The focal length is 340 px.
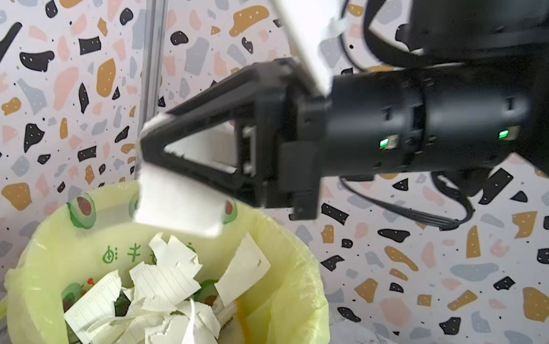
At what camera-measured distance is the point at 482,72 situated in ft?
0.684

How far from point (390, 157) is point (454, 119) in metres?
0.032

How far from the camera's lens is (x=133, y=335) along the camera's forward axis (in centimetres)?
31.6

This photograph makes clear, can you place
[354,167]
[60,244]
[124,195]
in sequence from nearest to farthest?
1. [354,167]
2. [60,244]
3. [124,195]

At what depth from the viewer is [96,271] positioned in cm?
34.9

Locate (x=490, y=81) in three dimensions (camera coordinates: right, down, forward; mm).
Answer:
(101, -40, 207)

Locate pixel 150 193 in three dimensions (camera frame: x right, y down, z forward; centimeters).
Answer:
(-7.3, 1.2, 19.2)

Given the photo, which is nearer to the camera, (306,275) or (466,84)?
(466,84)

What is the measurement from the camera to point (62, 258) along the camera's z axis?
304 mm

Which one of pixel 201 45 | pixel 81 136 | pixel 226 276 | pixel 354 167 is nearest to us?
pixel 354 167

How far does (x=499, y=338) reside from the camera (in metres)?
0.717

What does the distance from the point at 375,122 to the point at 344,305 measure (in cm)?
65.1

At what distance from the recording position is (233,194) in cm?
19.1

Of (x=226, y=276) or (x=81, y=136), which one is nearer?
(x=226, y=276)

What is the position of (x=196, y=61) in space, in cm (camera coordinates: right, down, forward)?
(-16.1, -20.6, 69.1)

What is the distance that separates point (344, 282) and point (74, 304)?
564 millimetres

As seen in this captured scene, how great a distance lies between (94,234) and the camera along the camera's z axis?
34.2 cm

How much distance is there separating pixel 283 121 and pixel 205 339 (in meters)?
0.233

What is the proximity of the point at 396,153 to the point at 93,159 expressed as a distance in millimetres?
598

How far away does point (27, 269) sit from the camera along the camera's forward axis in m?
0.235

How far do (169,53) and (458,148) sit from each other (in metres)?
0.617

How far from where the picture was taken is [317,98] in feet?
0.579

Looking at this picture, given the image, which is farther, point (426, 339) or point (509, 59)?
point (426, 339)
